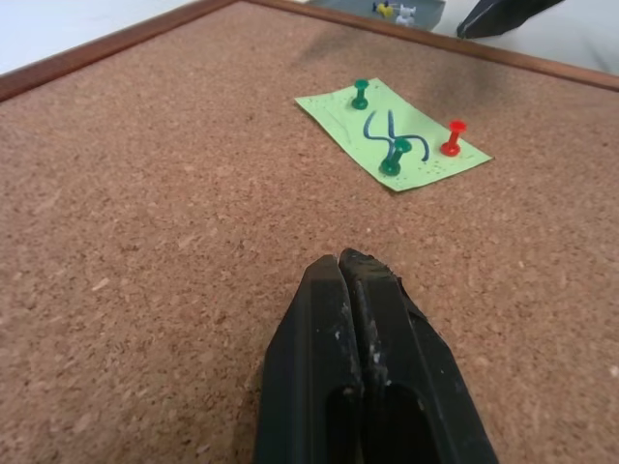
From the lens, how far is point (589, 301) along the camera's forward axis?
10.9 centimetres

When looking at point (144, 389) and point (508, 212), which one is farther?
point (508, 212)

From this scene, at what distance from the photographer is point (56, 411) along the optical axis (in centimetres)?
8.0

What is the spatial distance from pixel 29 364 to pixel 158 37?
199 mm

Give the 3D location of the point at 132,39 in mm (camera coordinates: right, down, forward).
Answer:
(-99, -110, 211)

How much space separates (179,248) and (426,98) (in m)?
0.142

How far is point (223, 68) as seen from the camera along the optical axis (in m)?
0.196

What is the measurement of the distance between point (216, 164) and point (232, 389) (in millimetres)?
83

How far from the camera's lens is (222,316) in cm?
9.8

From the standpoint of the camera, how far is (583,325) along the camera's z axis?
0.103 meters

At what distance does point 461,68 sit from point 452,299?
0.163m

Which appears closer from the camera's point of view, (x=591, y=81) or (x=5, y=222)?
(x=5, y=222)

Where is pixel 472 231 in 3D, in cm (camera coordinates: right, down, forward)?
(5.4, -0.1, 12.5)

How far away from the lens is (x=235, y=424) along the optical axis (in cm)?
8.0

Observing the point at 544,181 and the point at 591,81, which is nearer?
the point at 544,181

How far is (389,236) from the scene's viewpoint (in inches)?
4.77

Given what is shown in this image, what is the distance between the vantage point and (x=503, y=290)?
0.358 feet
